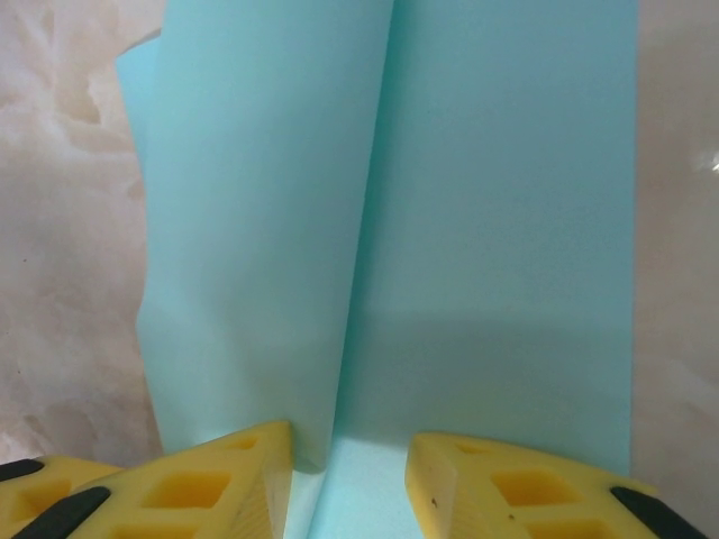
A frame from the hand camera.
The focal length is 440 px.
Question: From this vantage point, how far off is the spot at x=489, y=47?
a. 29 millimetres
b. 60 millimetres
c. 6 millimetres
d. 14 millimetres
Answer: b

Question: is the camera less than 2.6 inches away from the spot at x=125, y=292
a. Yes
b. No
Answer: b

